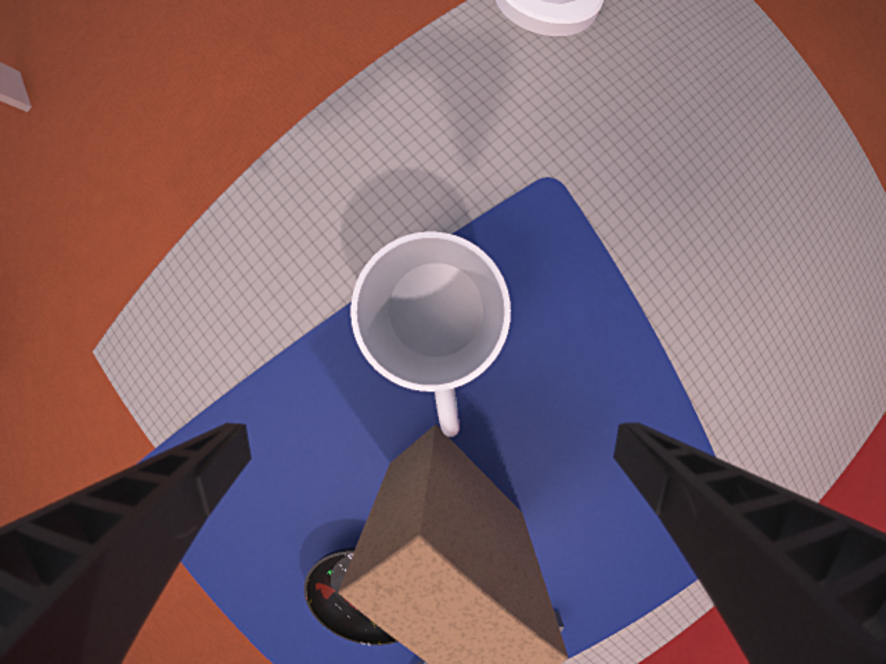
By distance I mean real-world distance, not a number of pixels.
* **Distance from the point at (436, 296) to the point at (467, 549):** 6.7 inches
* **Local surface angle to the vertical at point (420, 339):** 90°
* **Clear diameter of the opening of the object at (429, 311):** 3.0 inches
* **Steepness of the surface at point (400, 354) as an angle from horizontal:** 84°
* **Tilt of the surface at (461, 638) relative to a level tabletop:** 0°
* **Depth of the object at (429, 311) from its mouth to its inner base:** 3.0 inches
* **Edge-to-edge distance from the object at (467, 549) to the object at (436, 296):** 0.4 inches
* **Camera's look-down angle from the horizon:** 86°
